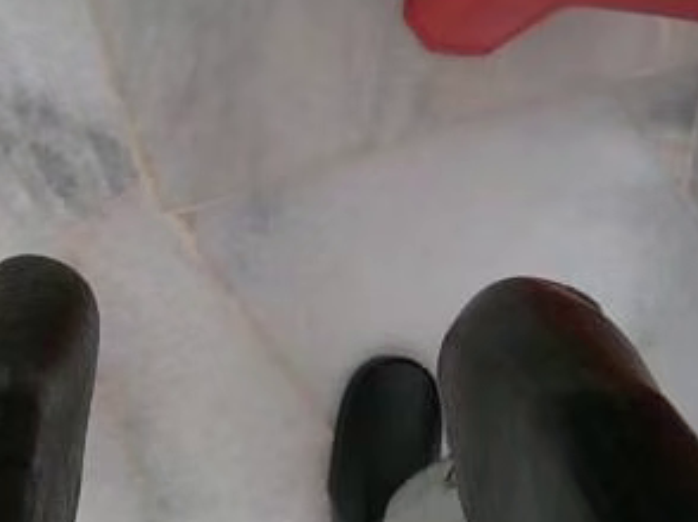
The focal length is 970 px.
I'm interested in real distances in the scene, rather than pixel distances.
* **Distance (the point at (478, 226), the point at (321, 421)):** 169 millimeters
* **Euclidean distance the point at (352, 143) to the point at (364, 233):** 61 millimeters
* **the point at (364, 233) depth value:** 666 millimeters
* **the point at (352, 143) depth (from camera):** 666 millimeters
